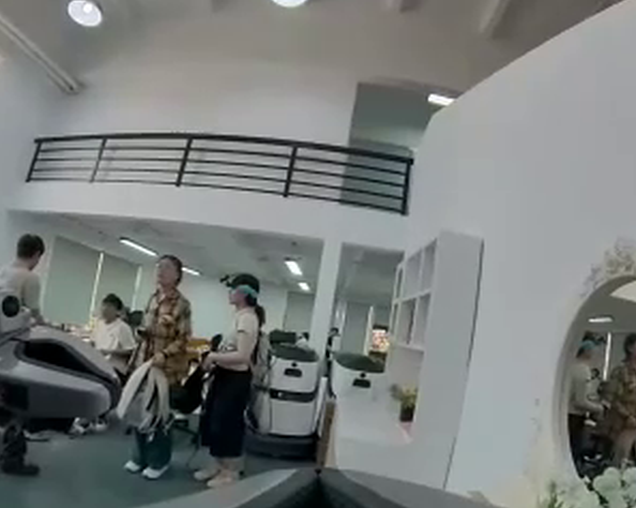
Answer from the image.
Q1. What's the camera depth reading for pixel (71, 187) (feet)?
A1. About 15.2 feet.

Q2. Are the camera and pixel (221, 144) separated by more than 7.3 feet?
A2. Yes.

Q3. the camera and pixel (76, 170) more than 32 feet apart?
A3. No.

